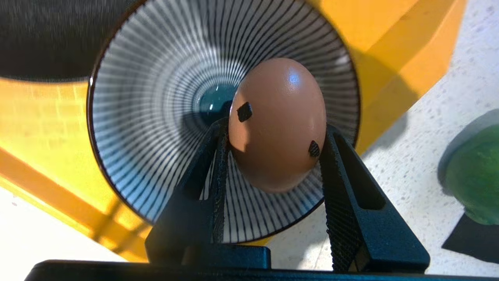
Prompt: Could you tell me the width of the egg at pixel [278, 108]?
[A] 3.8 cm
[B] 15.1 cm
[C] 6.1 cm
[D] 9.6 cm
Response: [A]

